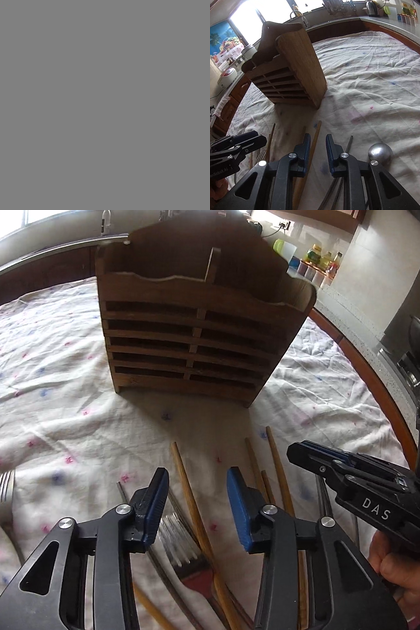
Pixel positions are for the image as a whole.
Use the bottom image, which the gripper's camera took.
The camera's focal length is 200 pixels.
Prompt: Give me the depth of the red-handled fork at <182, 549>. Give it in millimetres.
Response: 118 mm

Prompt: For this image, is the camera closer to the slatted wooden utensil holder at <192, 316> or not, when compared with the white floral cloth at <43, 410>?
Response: yes

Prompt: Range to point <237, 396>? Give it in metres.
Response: 0.195 m

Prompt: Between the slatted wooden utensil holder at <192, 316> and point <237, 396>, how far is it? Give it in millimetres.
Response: 95 mm

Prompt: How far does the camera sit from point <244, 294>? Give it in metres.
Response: 0.108 m

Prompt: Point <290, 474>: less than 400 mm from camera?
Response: yes

